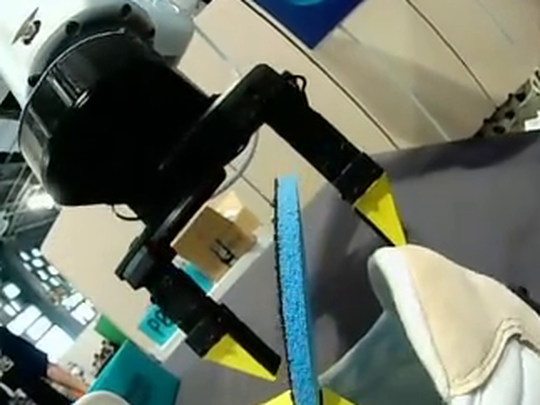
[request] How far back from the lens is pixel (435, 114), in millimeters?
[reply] I'd say 2086 millimeters.
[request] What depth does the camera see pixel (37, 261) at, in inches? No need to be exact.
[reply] That's 238 inches.
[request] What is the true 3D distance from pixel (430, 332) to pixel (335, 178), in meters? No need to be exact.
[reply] 0.10 meters
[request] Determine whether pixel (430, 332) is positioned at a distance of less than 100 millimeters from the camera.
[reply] yes
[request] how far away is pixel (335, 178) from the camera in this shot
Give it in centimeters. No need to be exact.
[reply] Close to 16 centimeters.
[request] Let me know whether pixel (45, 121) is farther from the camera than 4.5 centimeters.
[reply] yes
